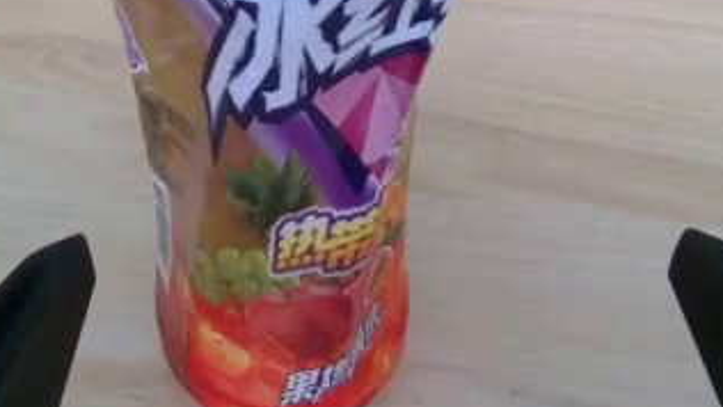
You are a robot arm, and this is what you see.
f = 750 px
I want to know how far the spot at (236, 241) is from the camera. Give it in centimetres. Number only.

14.1

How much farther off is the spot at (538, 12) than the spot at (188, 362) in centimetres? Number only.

18.0

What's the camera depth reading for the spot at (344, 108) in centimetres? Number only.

12.0

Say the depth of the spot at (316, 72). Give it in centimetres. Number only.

11.3

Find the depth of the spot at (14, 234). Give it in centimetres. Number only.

24.1

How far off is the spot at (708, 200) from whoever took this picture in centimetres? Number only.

27.4

